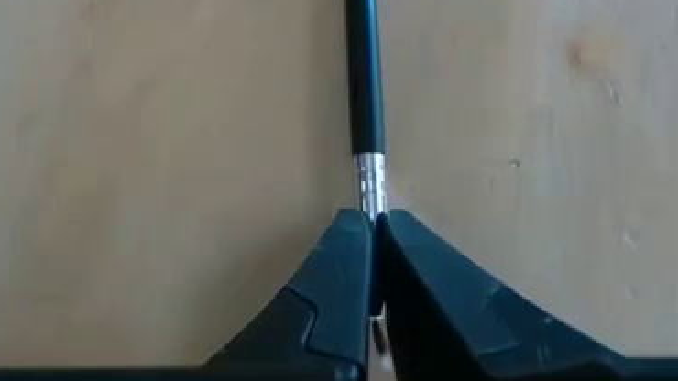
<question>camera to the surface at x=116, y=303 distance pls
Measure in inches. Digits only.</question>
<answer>4.1</answer>
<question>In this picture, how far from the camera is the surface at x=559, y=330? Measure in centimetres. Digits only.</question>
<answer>6.6</answer>
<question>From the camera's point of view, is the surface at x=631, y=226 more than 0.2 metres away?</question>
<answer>nope</answer>
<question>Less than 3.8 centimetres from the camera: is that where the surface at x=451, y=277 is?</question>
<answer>nope</answer>
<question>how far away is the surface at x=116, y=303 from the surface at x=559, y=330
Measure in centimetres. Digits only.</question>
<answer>7.4</answer>
